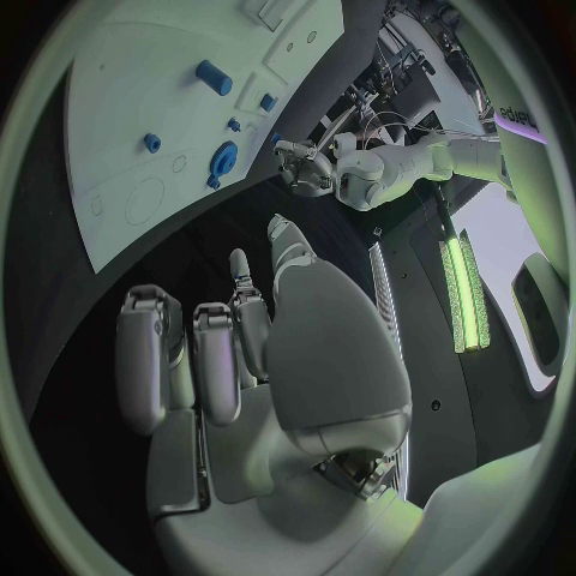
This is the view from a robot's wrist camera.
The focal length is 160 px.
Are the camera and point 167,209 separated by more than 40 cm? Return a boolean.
False
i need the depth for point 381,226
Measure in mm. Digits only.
2396
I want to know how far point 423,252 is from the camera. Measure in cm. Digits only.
152.8
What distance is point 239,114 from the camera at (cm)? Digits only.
19.9
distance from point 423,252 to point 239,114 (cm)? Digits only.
222.2
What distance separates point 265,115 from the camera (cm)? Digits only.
24.8
